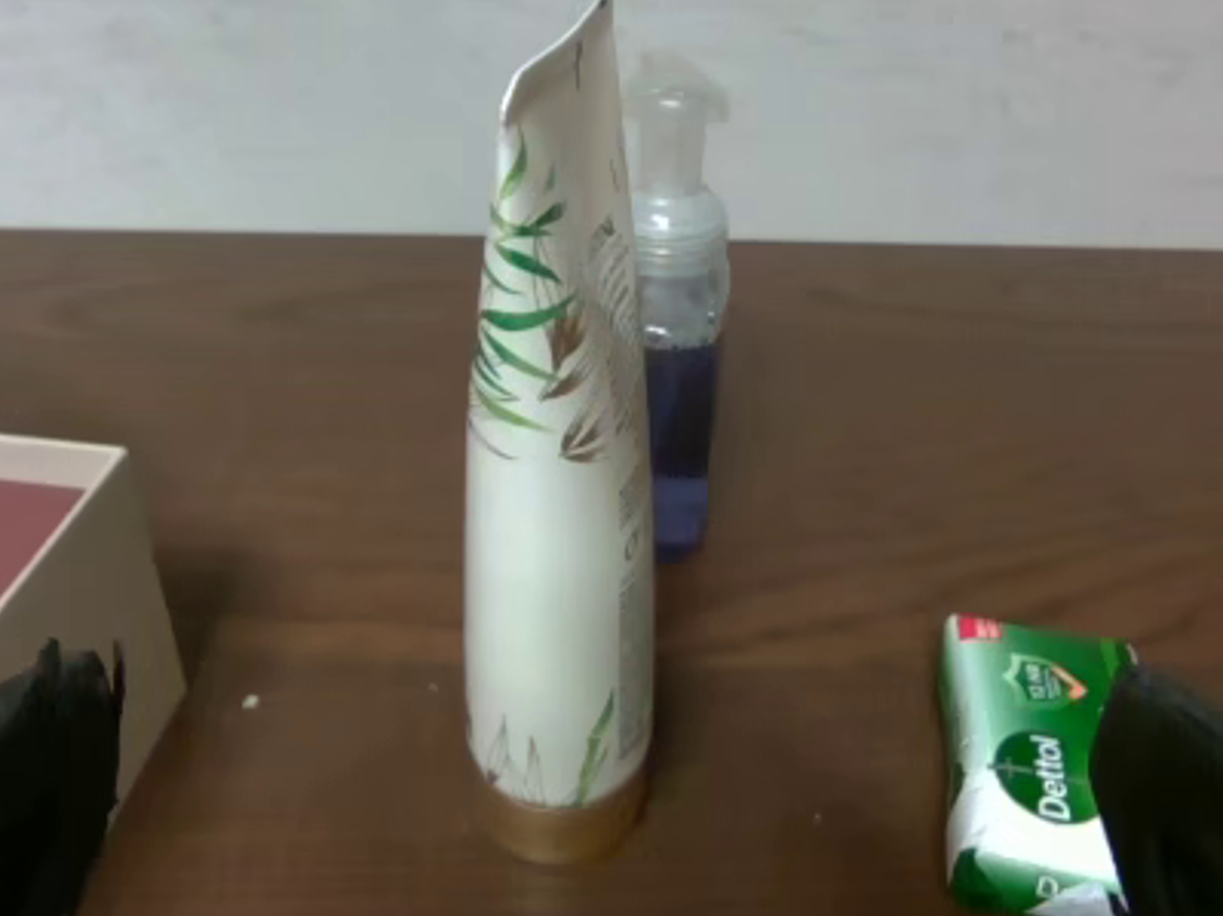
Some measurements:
If someone looks at a mirrored copy of this photo, which side, left or right, should they search for the green Dettol soap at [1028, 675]? left
After trading the spots of the green Dettol soap and the white leaf-printed tube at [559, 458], which way would the green Dettol soap have moved in the picture, right or left? left
